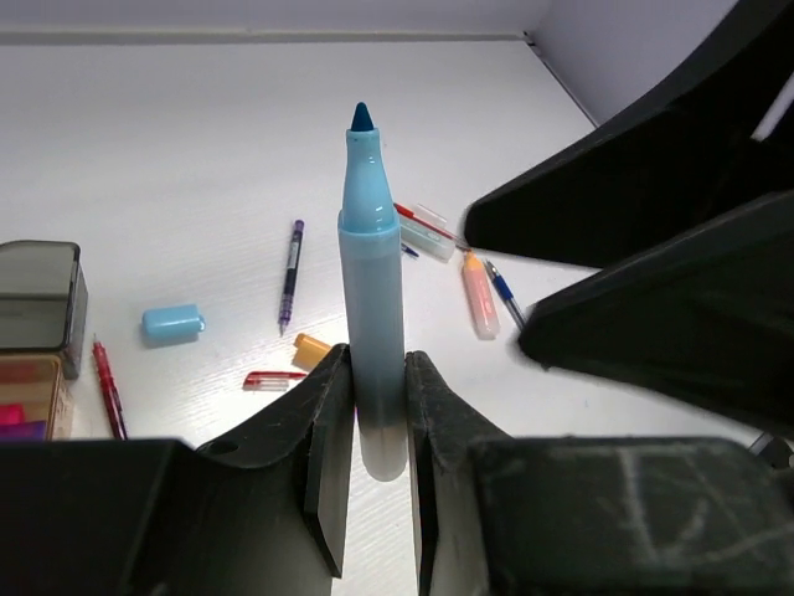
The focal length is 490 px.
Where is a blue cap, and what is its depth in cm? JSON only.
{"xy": [171, 322], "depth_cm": 37.1}
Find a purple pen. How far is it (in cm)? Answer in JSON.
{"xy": [290, 279], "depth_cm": 43.9}
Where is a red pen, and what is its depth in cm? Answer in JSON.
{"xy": [112, 400], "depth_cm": 34.0}
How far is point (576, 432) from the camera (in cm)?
48.1
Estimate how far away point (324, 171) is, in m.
0.52
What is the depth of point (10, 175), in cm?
39.6
